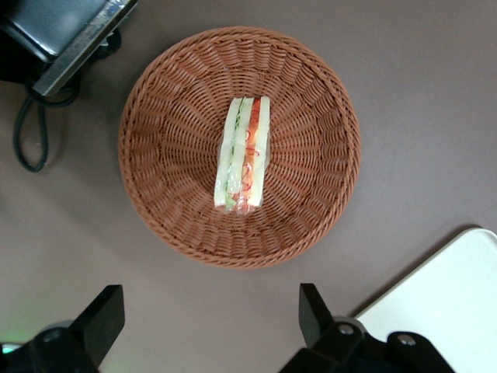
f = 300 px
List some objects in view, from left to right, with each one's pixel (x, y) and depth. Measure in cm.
- brown wicker basket: [173, 116], 39.6 cm
- wrapped sandwich: [244, 153], 32.4 cm
- white tray: [450, 300], 46.1 cm

